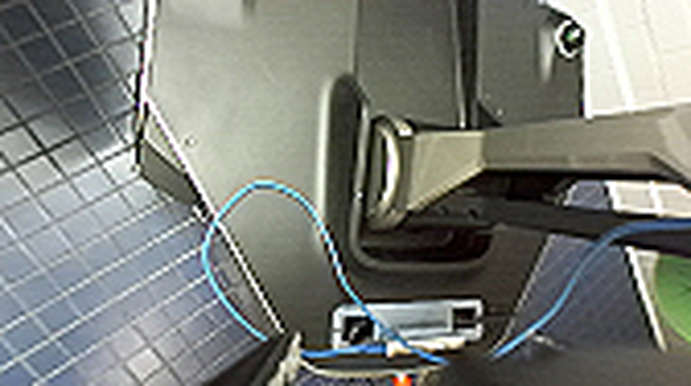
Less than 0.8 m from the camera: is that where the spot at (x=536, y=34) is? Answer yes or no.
yes
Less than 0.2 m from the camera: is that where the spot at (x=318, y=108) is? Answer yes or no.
no
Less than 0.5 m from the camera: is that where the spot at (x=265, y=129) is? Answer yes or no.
yes
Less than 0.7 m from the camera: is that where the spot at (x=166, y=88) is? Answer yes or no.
yes
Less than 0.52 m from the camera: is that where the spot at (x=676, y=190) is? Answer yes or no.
no
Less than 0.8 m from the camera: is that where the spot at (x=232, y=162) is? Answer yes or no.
yes
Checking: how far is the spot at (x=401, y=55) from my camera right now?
Somewhere near 0.527 m.
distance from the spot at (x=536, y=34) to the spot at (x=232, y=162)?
About 0.508 m apart.
